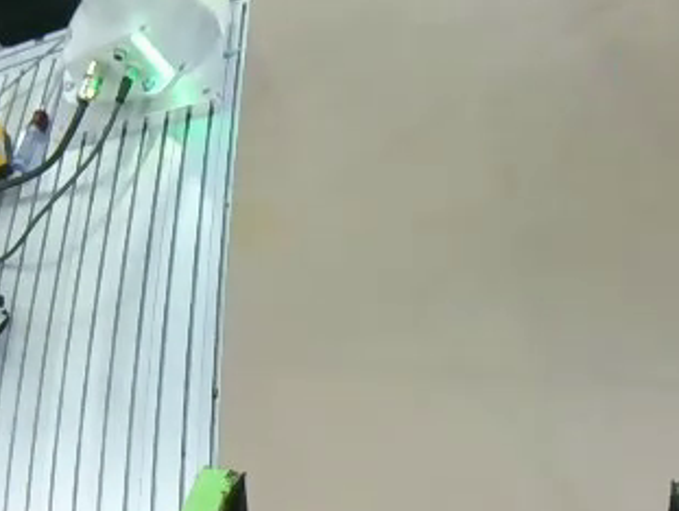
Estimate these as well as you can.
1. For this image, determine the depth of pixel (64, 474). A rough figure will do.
74 cm
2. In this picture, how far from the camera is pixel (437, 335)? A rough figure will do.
54 cm
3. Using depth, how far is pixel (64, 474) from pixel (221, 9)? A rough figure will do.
61 cm
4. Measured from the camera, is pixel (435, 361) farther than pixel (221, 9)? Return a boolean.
false
